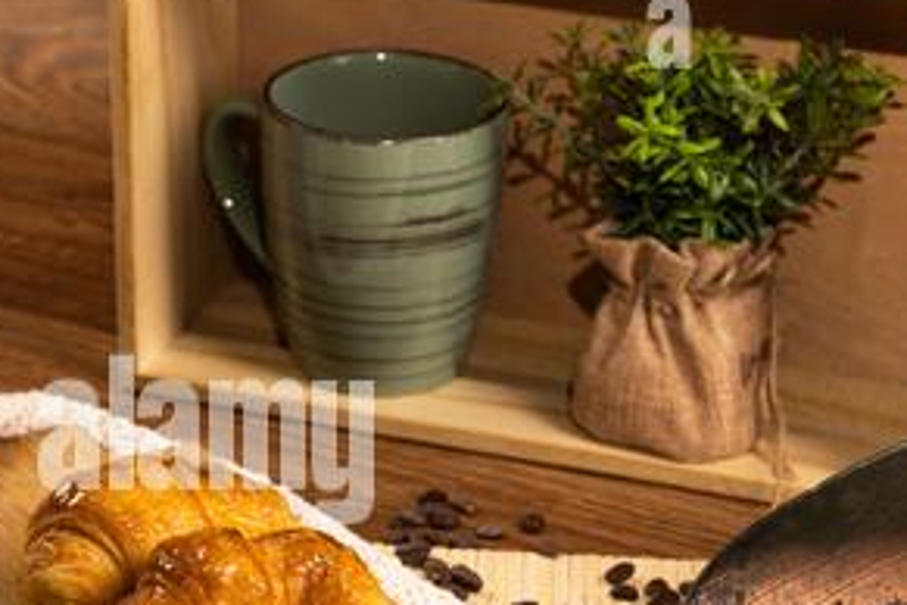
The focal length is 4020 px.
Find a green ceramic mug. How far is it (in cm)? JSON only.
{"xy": [369, 207], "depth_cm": 134.4}
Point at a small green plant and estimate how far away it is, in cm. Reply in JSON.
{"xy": [696, 132], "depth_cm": 130.9}
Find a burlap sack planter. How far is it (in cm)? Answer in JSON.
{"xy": [681, 347], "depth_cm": 132.3}
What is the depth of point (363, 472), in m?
1.332
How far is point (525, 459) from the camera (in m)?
1.350
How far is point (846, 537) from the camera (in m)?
1.209
